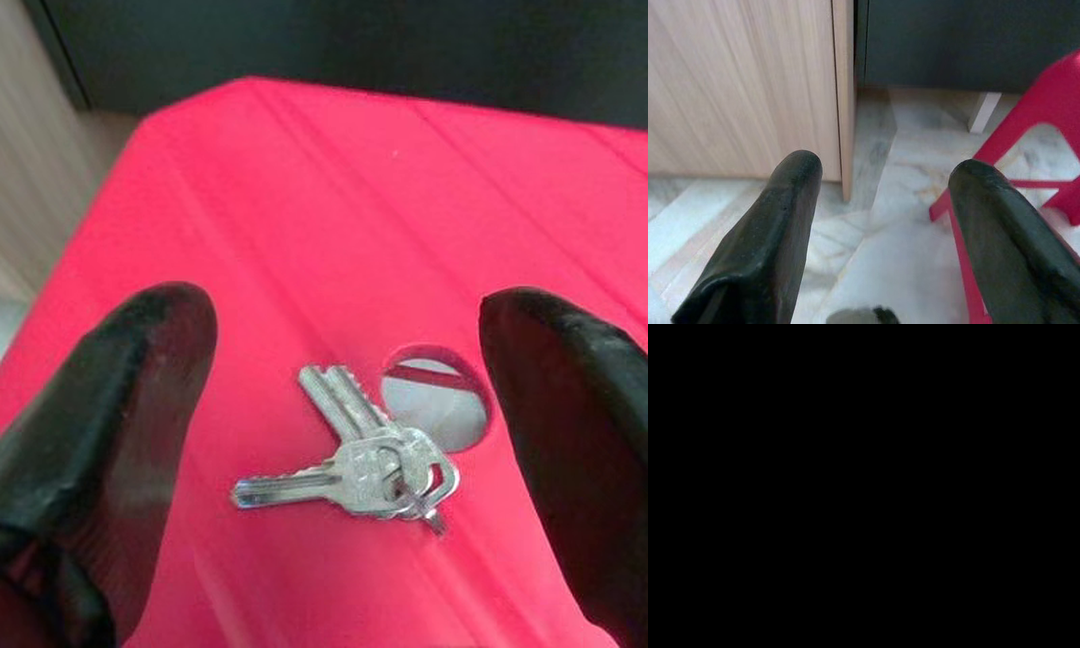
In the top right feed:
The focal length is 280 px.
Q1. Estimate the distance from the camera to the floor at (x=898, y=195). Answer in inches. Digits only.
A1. 26.7

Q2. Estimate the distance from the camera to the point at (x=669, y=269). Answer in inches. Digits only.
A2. 21.8

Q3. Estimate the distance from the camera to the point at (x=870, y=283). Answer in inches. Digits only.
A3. 21.3

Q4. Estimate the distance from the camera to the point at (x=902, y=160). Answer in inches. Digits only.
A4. 29.6

